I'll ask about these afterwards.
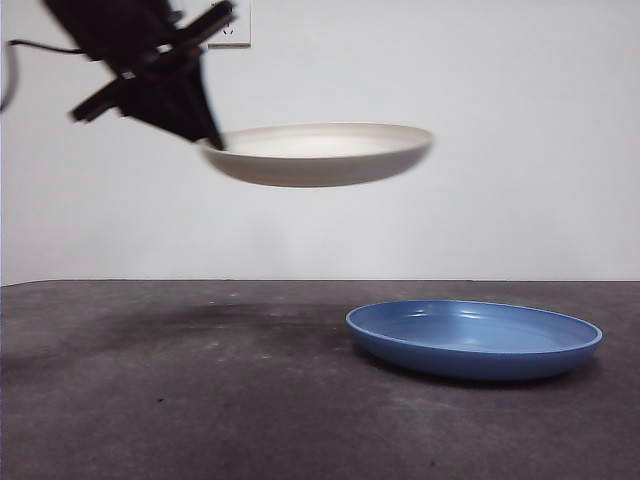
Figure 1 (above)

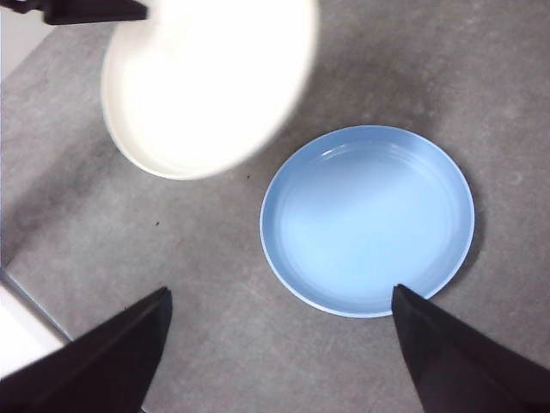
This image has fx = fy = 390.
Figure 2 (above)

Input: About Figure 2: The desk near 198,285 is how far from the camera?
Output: 41.0 centimetres
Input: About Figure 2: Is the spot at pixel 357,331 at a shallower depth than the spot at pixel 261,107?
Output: No
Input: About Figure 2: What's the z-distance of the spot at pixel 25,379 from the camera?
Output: 7.3 centimetres
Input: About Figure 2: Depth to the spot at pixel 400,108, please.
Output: 43.9 centimetres
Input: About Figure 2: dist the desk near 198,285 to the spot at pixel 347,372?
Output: 17.3 centimetres
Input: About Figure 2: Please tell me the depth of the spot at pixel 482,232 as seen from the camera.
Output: 35.6 centimetres
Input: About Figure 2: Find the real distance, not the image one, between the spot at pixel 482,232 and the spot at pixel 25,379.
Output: 36.6 centimetres
